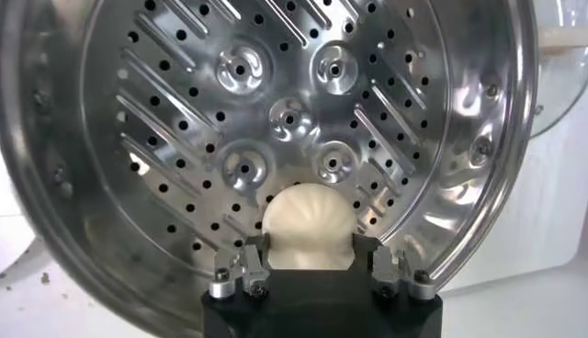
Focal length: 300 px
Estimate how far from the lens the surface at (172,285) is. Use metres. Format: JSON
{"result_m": 0.208}

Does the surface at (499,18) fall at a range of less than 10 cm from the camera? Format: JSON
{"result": false}

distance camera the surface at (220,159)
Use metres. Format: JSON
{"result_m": 0.227}

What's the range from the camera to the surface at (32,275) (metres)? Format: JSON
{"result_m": 0.355}

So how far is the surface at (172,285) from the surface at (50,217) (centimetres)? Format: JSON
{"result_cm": 8.8}

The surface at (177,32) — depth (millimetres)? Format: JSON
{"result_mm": 199}

